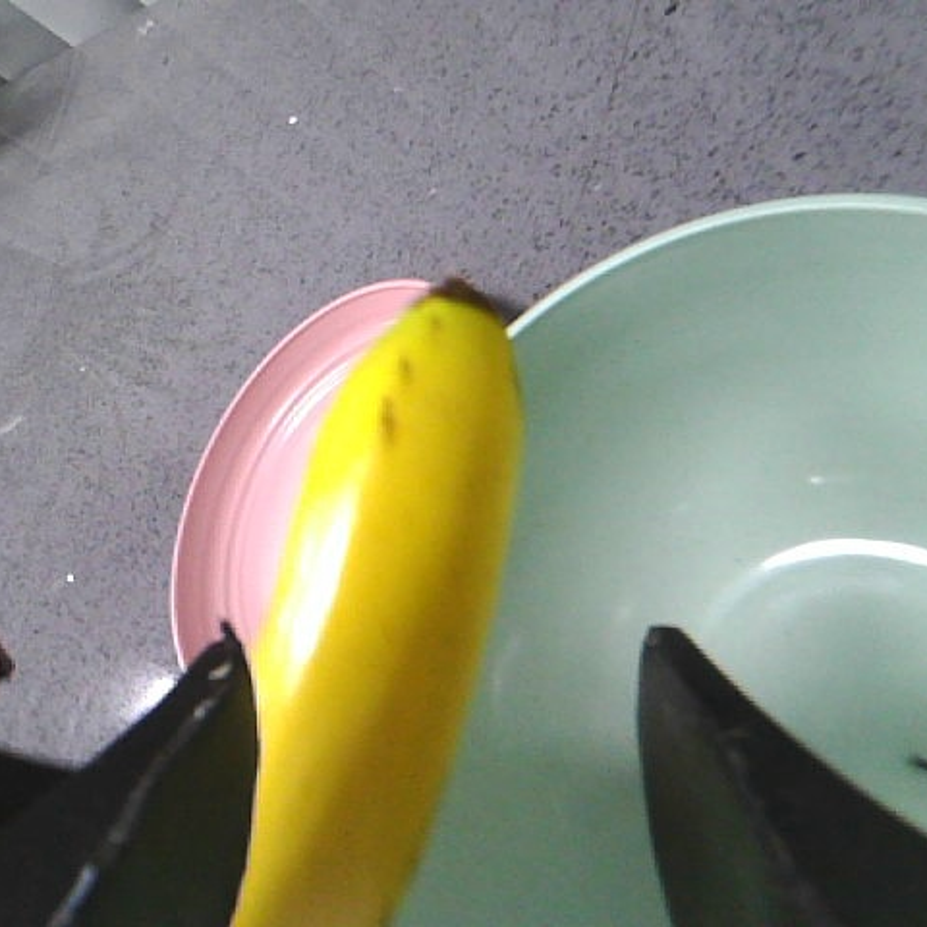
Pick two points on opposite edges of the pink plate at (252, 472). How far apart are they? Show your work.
True size: about 17.8 cm
Opposite edges: (178, 652), (353, 293)
Apparent size = sqrt((353 - 178)^2 + (652 - 293)^2) = 399 px
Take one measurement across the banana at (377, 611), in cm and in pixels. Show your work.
True size: about 3.3 cm
Opposite edges: (278, 583), (482, 642)
Apparent size = sqrt((482 - 278)^2 + (642 - 583)^2) = 212 px
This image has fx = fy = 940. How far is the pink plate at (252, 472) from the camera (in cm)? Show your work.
Depth = focal length * true size / apparent size = 940 * 17.8 / 399 = 41.9 cm
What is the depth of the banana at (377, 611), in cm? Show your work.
Depth = focal length * true size / apparent size = 940 * 3.3 / 212 = 14.6 cm
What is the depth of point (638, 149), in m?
0.383
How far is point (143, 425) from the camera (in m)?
0.571
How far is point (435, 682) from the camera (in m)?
0.140
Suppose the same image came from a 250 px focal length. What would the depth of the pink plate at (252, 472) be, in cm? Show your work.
Depth = focal length * true size / apparent size = 250 * 17.8 / 399 = 11.2 cm
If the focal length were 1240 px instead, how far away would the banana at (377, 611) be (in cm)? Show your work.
Depth = focal length * true size / apparent size = 1240 * 3.3 / 212 = 19.3 cm
